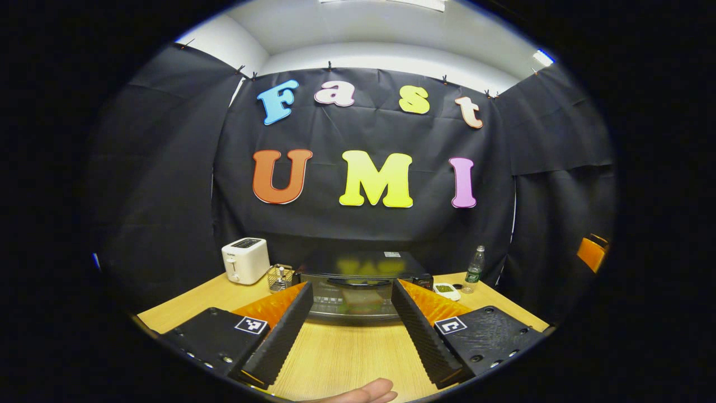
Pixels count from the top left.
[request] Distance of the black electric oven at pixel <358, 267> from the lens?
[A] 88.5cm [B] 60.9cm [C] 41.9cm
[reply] [C]
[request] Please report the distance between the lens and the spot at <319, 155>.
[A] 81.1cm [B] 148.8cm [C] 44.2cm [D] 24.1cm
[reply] [A]
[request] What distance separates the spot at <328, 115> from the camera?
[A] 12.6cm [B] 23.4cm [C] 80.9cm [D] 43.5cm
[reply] [C]
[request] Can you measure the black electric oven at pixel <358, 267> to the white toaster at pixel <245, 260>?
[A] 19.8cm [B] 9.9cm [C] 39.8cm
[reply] [C]
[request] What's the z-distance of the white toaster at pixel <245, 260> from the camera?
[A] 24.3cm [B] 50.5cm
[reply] [B]
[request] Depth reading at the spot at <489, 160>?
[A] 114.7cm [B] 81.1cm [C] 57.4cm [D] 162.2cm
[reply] [B]
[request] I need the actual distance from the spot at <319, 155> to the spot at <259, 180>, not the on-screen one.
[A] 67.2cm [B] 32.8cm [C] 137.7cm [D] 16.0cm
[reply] [B]
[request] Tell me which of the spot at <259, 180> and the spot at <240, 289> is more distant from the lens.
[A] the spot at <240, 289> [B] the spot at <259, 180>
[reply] [B]
